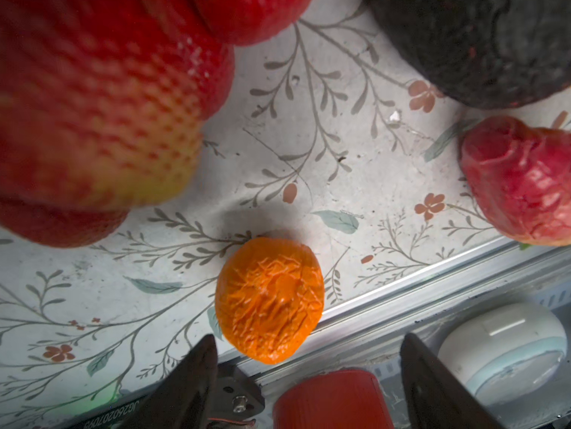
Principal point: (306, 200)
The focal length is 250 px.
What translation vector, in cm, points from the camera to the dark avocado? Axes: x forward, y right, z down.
6.4, 4.9, -3.9
